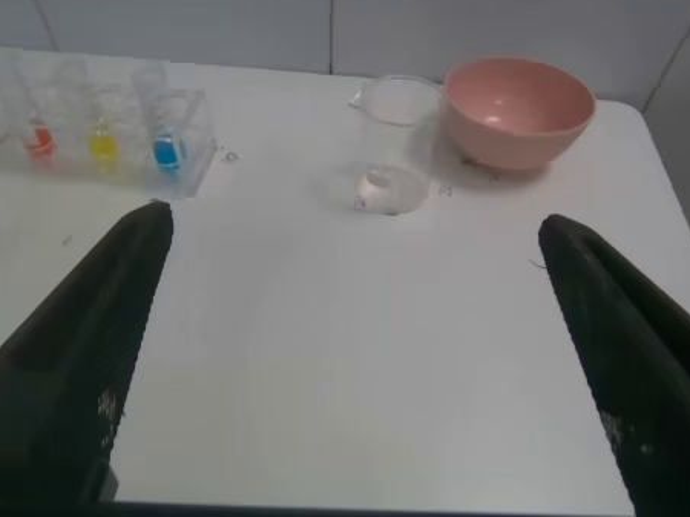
Query: In terms of the image's left and right, which way does the pink bowl at (520, 108) go to reach the emptied test tube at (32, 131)?
Result: left
Query: Does the width of the pink bowl at (520, 108) fall short of 0.3 m? (yes/no)
Result: Yes.
